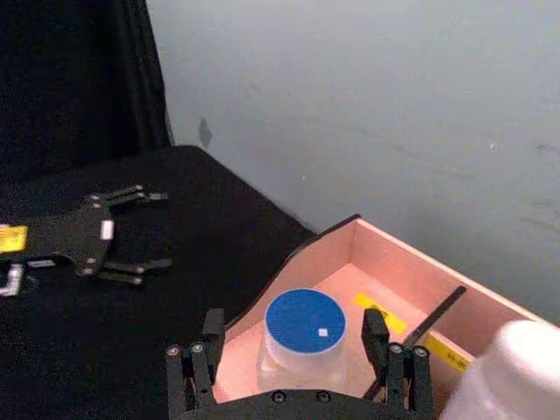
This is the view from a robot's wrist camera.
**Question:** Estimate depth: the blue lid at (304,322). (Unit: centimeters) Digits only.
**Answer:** 21

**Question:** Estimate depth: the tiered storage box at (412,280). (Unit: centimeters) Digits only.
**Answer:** 29

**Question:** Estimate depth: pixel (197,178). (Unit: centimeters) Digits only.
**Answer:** 68

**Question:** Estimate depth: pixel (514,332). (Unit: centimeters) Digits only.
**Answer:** 15

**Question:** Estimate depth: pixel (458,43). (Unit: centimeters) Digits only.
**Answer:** 28

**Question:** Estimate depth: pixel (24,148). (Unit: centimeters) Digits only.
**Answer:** 75

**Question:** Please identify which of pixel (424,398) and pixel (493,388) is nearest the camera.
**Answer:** pixel (424,398)

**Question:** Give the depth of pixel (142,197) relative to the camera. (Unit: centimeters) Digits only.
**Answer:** 35

